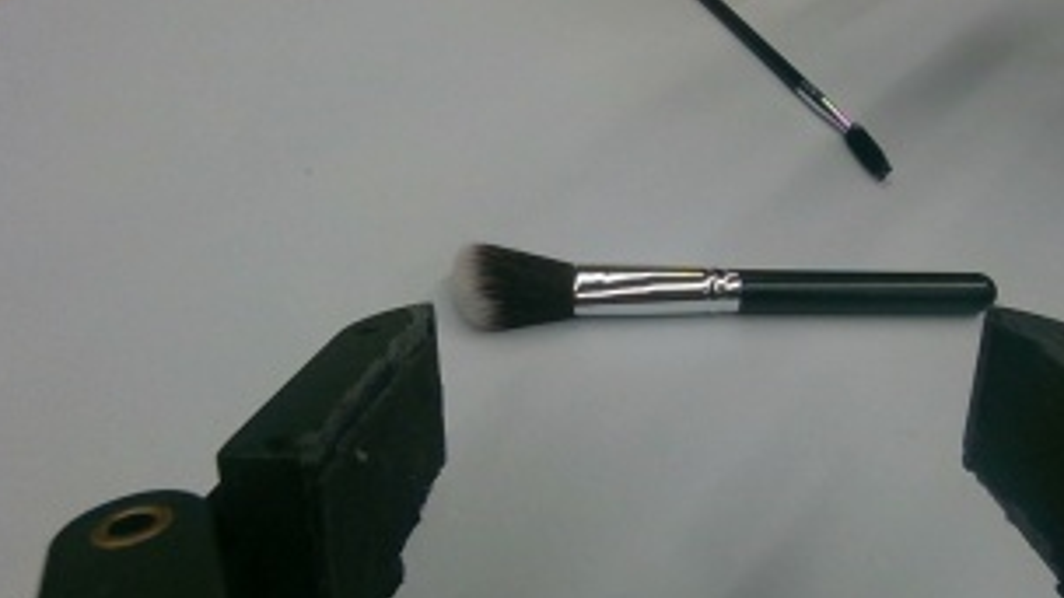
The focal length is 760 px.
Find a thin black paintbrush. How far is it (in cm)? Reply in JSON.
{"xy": [866, 148], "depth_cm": 26.5}
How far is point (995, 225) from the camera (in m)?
0.249
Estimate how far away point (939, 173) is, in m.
0.266
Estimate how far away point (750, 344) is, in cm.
21.3
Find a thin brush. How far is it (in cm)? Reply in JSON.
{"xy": [512, 288], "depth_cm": 21.1}
